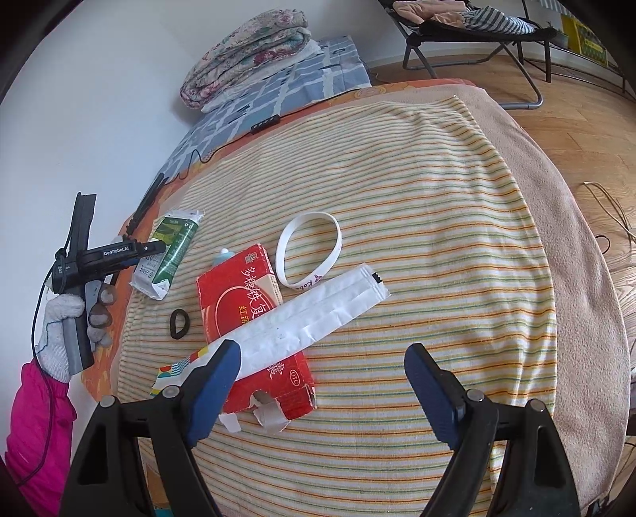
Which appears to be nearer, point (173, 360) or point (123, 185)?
point (173, 360)

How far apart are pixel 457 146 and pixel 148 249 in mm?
394

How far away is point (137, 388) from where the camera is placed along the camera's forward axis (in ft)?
0.827

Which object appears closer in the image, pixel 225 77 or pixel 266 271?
pixel 266 271

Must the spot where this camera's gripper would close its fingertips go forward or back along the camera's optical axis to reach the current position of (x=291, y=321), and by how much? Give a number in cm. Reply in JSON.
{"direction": "forward", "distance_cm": 3.5}

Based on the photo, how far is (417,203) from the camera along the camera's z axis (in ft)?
0.637

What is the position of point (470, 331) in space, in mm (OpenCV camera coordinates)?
(98, 36, 136)

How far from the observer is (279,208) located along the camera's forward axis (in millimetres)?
261

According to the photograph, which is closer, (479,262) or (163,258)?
(479,262)

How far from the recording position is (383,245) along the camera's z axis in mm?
191

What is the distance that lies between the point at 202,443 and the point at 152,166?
1.206 metres

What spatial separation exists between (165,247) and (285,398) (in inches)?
10.87

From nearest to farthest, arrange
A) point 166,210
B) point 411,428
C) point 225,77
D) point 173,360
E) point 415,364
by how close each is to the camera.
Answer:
point 415,364 < point 411,428 < point 173,360 < point 166,210 < point 225,77

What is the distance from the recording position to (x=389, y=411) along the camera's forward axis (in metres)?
0.137

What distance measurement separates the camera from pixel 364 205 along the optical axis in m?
0.214

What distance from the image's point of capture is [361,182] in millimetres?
228

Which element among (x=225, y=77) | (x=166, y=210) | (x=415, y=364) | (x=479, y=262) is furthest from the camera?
(x=225, y=77)

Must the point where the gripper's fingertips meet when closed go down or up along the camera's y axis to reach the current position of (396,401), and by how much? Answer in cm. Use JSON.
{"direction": "down", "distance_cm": 4.5}

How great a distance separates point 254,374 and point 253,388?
11 mm

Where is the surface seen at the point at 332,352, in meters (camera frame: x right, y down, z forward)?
(0.010, 0.055, 0.171)

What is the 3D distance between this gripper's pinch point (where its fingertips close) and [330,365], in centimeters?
4.8

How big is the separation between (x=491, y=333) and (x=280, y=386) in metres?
0.147

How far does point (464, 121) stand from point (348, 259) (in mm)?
226

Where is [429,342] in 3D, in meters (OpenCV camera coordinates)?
(0.072, 0.043, 0.147)

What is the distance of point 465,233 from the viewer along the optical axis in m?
0.165

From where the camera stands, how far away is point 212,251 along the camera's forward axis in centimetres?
28.3

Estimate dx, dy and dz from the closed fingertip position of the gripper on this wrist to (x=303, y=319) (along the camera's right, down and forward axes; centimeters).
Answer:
(-1.2, -0.7, 3.5)
